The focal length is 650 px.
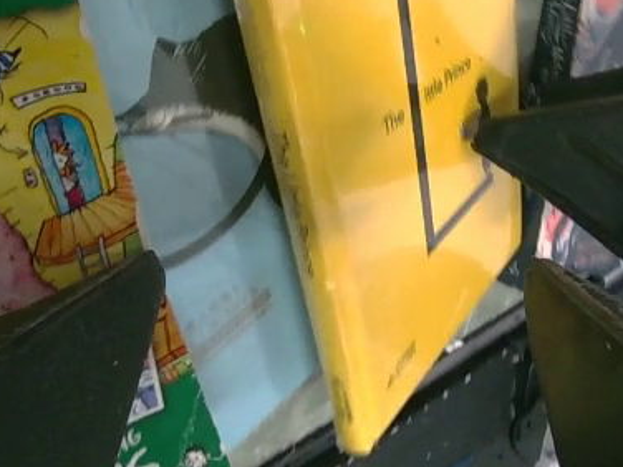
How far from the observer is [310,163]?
0.599 feet

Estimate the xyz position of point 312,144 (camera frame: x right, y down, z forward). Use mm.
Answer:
(0, -25, 181)

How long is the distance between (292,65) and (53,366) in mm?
96

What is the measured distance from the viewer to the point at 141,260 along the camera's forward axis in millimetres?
144

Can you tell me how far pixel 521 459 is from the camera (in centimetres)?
44.6

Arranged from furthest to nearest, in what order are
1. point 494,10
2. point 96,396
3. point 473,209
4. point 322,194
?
point 473,209, point 494,10, point 322,194, point 96,396

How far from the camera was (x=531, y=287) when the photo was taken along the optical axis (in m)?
0.14

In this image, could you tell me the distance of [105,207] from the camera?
137 millimetres

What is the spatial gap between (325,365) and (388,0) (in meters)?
0.12

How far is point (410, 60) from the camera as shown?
209mm

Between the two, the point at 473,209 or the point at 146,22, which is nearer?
the point at 146,22

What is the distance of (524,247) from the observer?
335 mm

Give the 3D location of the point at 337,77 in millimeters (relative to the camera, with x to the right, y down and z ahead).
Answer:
(7, -45, 183)

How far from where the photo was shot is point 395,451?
334mm

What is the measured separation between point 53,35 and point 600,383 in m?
0.11

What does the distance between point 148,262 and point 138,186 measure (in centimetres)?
3.7

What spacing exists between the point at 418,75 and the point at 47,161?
130 millimetres

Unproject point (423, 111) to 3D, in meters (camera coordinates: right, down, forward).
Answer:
(0.039, -0.043, 0.222)

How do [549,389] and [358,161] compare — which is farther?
[358,161]

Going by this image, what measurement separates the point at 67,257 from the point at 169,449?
2.32 inches

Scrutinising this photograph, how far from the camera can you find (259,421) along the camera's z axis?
0.791 ft

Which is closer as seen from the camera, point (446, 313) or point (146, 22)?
point (146, 22)

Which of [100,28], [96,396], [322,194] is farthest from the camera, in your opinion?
[322,194]
